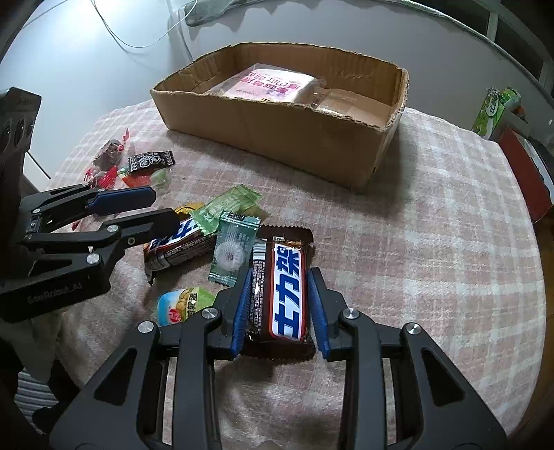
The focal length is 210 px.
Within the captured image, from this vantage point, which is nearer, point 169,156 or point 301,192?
point 301,192

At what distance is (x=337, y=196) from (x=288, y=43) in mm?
232

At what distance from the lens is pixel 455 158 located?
0.563ft

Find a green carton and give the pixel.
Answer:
(492, 111)

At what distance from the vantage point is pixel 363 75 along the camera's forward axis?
204 mm

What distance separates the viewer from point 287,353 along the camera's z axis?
0.294 feet

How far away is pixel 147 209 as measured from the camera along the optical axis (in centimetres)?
16.9

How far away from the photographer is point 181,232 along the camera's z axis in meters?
0.13

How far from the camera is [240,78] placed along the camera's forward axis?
0.19 meters

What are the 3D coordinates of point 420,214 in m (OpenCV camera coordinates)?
(0.114, -0.004, 0.144)

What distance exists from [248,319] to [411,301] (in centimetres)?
10.2

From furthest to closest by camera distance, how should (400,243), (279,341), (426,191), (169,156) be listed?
1. (169,156)
2. (426,191)
3. (400,243)
4. (279,341)

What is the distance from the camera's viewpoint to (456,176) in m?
0.16

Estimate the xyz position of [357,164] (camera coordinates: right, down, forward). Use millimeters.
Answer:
(53, -37, 134)

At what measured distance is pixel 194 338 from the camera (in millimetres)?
61

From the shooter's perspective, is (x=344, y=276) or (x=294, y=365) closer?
(x=294, y=365)

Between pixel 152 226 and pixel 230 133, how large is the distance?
0.11 metres

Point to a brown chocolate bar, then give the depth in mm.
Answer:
(289, 291), 103 mm

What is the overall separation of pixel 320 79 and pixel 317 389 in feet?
1.06
